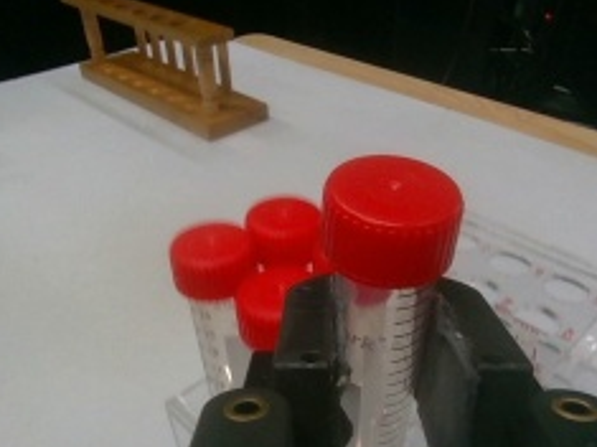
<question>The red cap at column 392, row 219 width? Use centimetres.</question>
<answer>1.9 cm</answer>
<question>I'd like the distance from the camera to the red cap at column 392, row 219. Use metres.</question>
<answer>0.073 m</answer>
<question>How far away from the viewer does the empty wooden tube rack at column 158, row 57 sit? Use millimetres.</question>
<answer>587 mm</answer>
